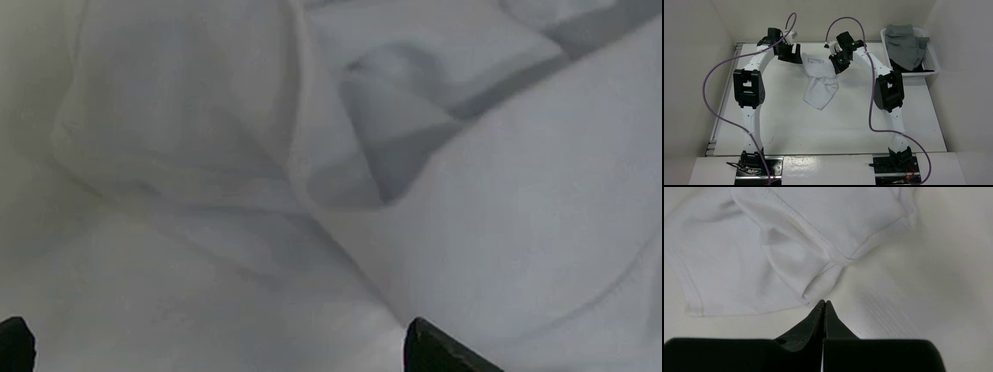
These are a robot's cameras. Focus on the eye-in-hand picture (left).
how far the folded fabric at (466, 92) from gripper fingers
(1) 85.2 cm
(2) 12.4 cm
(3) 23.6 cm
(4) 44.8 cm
(2)
